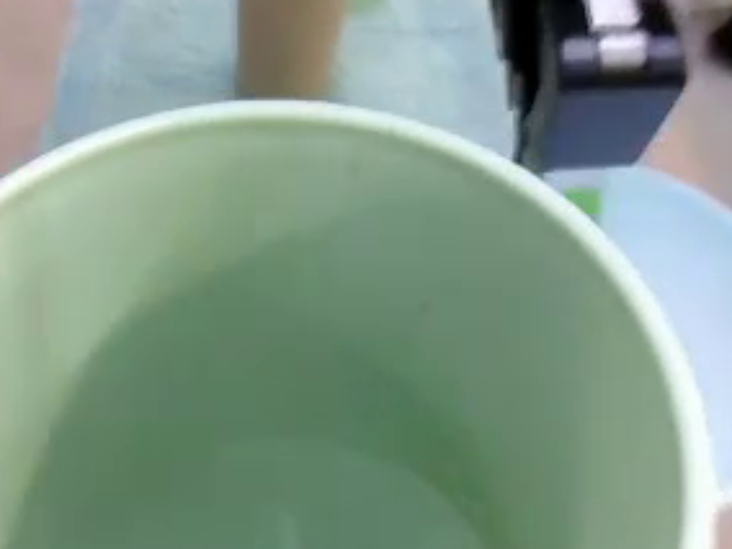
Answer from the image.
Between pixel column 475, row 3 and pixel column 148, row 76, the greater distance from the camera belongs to pixel column 475, row 3.
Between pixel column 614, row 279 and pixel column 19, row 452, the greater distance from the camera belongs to pixel column 19, row 452.
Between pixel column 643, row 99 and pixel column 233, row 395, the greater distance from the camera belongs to pixel column 643, row 99.
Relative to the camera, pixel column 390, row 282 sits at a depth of 5.3 inches.
